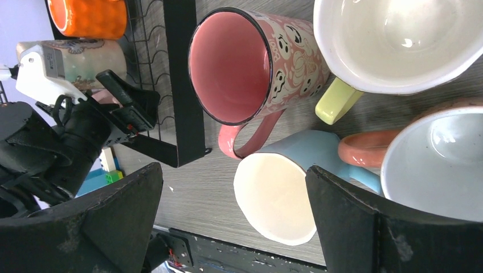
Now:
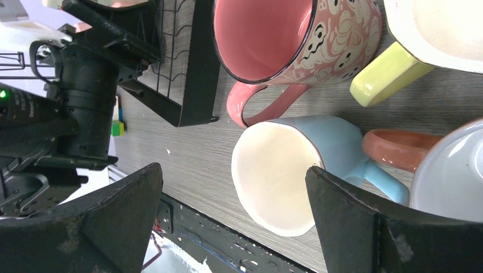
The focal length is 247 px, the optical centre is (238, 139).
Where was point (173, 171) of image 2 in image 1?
[180, 206]
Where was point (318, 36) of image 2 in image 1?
[280, 79]
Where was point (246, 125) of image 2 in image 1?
[239, 158]
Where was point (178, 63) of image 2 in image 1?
[163, 106]
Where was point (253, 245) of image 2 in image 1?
[272, 257]
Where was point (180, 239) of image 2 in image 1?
[201, 269]
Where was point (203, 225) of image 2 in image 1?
[221, 250]
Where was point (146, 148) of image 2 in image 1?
hidden
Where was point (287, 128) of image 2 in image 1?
[275, 156]
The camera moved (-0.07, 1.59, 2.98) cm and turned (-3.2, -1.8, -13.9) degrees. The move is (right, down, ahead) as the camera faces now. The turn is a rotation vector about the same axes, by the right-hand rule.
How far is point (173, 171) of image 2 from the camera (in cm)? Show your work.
Match in image 1: (180, 206)
Lens distortion: small
With the camera's turn undone = (180, 206) rotated by (3.2, 1.8, 13.9) degrees = (176, 177)
Disparity in y = 177 - 171 = 6 px, too small to triangulate
Depth by eye ~ 50.2 cm
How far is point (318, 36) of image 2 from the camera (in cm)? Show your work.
Match in image 1: (280, 79)
Lens distortion: small
With the camera's turn undone = (280, 79) rotated by (3.2, 1.8, 13.9) degrees = (304, 77)
Disparity in y = 77 - 36 = 41 px
Pixels from centre = 77 - 139 = -62 px
Depth = (focal length * move down - pixels from centre * move ahead) / disparity = (247 * 1.59 - (-62) * 2.98) / 41 = (392.73 - (-184.76)) / 41 = 577.49 / 41 = 14.1 cm
